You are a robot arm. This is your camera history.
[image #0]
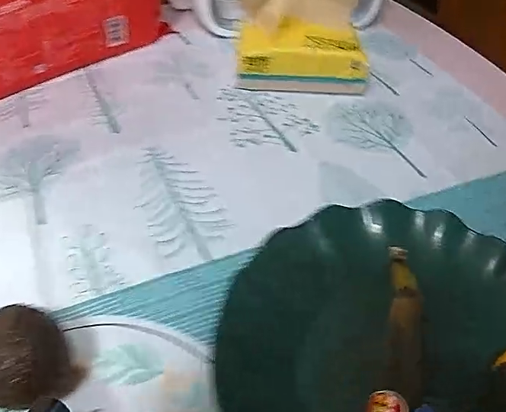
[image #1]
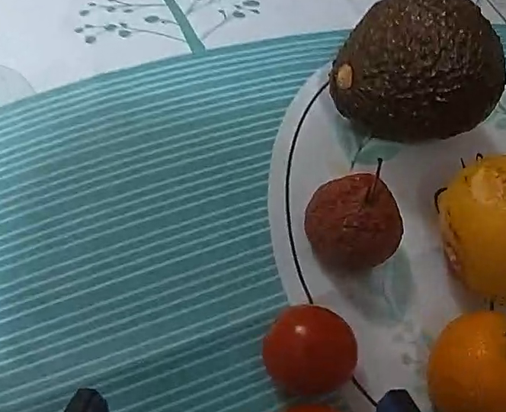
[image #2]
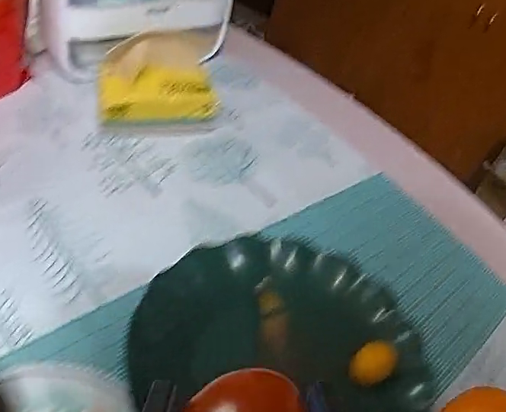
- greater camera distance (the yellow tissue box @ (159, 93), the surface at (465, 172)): surface at (465, 172)
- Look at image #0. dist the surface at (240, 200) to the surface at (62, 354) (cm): 18.4
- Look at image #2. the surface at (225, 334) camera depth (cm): 35.4
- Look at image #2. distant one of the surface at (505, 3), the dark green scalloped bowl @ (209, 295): surface at (505, 3)
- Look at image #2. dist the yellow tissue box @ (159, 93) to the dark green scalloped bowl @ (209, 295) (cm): 24.7
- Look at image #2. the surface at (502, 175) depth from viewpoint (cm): 155.5
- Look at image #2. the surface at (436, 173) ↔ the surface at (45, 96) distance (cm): 52.4
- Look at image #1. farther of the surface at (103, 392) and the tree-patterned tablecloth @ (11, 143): tree-patterned tablecloth @ (11, 143)
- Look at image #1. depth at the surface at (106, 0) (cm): 19.3
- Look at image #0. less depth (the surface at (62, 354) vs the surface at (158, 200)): surface at (62, 354)
